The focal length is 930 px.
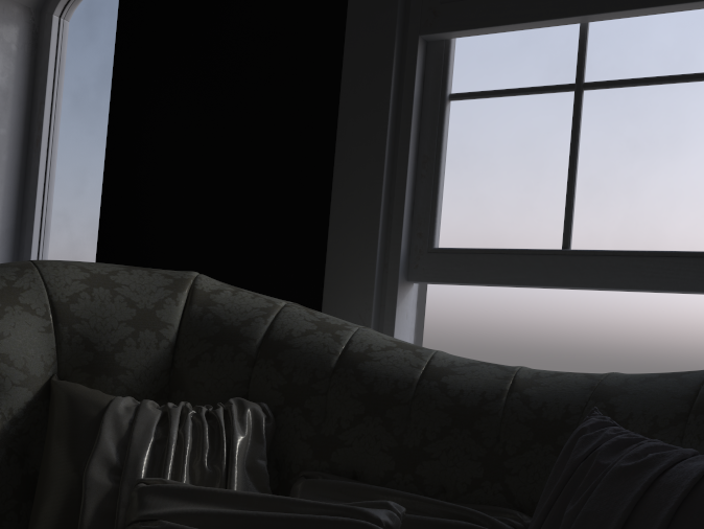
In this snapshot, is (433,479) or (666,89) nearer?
(433,479)

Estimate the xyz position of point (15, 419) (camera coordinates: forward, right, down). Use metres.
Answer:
(2.03, -0.75, 0.34)

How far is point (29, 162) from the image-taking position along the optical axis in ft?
13.9

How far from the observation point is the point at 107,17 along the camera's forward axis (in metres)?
4.14

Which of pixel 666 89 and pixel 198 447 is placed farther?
pixel 666 89

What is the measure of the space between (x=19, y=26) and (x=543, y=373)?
3.19m

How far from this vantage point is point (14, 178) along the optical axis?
4.19 m

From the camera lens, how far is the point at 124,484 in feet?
6.03

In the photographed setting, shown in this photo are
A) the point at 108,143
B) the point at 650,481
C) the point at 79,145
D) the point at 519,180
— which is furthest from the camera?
the point at 79,145

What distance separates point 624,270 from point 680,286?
5.9 inches

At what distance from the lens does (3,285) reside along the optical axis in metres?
2.13

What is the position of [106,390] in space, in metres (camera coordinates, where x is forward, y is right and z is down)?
(2.16, -0.58, 0.30)

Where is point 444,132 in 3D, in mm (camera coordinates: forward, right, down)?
(2769, 272, -387)

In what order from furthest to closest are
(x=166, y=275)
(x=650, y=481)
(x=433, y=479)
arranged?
(x=166, y=275)
(x=433, y=479)
(x=650, y=481)

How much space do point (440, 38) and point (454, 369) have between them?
1.14 metres

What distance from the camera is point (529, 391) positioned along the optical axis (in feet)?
6.44

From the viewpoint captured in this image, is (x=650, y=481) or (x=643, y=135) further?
(x=643, y=135)

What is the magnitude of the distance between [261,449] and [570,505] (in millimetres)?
746

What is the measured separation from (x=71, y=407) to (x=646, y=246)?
149 cm

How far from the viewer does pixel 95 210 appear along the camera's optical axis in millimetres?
4037

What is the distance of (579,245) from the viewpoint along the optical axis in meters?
2.53

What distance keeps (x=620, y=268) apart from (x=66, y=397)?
143 cm

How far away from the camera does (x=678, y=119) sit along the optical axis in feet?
8.01
